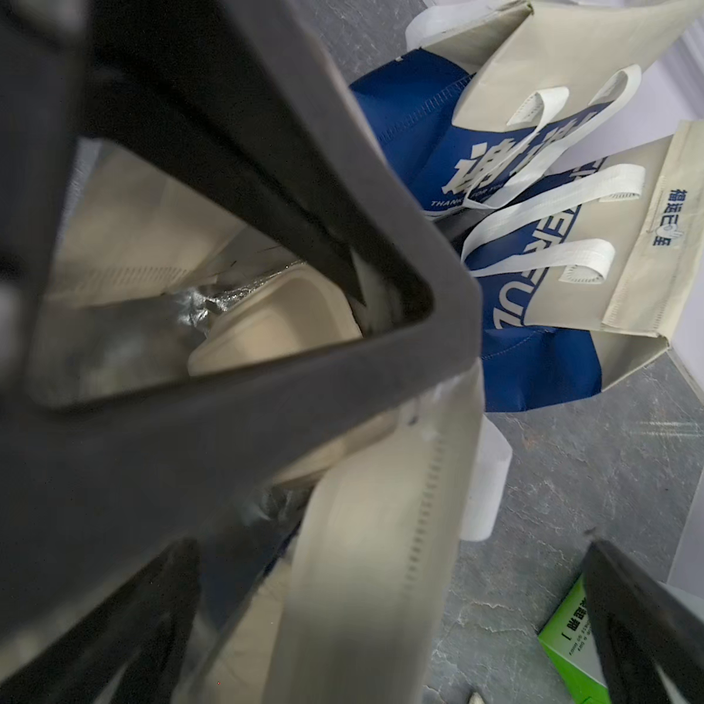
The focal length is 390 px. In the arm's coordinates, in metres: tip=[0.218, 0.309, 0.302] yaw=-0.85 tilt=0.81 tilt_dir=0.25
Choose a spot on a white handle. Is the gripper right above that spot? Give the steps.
White handle: at (551, 96)
Going straight down, the gripper lands at: (249, 477)
Offset right in the image ≈ 0.133 m
Offset up in the image ≈ 0.225 m
Image right, in the arm's axes = (cos(yaw), sin(yaw)) = (cos(-0.85), sin(-0.85)) = (0.660, -0.751)
Image up, in the arm's axes = (-sin(yaw), cos(yaw)) = (0.751, 0.660)
Move = offset right · image right + offset up · image up = 0.133 · (0.660, -0.751) + 0.225 · (0.751, 0.660) = (0.257, 0.049) m
New position = tip + move = (0.218, 0.309) + (0.257, 0.049) = (0.475, 0.358) m
Distance to move = √(0.257² + 0.049²) = 0.262 m
Lined up (within 0.02 m)? 0.262 ≥ 0.02, so no
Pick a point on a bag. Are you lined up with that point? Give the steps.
Bag: at (582, 260)
Going straight down, the gripper lands at: (249, 477)
Offset right in the image ≈ 0.172 m
Offset up in the image ≈ 0.139 m
Image right, in the arm's axes = (cos(yaw), sin(yaw)) = (cos(-0.85), sin(-0.85)) = (0.660, -0.751)
Image up, in the arm's axes = (-sin(yaw), cos(yaw)) = (0.751, 0.660)
Move = offset right · image right + offset up · image up = 0.172 · (0.660, -0.751) + 0.139 · (0.751, 0.660) = (0.218, -0.037) m
New position = tip + move = (0.218, 0.309) + (0.218, -0.037) = (0.436, 0.272) m
Distance to move = √(0.218² + (-0.037)²) = 0.221 m
Lined up (within 0.02 m)? 0.221 ≥ 0.02, so no
